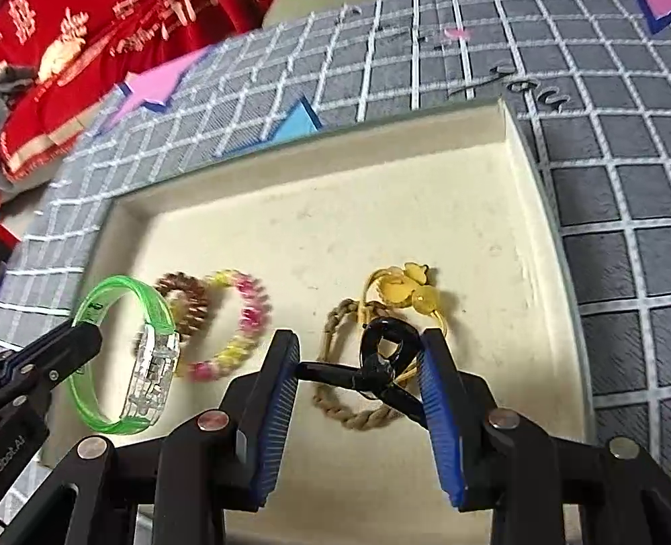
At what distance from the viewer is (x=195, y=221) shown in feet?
0.915

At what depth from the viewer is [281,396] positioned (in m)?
0.095

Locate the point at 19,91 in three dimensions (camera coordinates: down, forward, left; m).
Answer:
(-0.750, 1.287, 1.407)

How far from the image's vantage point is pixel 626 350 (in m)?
0.145

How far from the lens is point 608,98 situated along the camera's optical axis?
20.5 centimetres

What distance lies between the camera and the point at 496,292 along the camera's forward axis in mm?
180

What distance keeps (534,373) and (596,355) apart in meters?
0.029

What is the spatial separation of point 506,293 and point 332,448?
0.105 m

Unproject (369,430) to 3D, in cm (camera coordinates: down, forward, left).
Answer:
(6.9, 17.1, -1.4)

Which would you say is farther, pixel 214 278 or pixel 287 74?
pixel 287 74

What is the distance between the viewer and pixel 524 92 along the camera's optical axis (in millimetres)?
231

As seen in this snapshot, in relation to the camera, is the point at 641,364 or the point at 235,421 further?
the point at 641,364

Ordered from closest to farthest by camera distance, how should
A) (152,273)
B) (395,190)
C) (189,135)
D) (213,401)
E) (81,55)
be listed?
(213,401) → (395,190) → (152,273) → (189,135) → (81,55)

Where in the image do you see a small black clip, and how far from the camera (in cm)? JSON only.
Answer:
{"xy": [381, 366], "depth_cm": 12.4}

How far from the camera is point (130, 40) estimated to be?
885 millimetres

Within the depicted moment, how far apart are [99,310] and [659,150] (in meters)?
0.327

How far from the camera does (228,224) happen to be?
0.264 meters

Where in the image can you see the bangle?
(152, 312)

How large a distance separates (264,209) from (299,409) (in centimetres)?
12.9
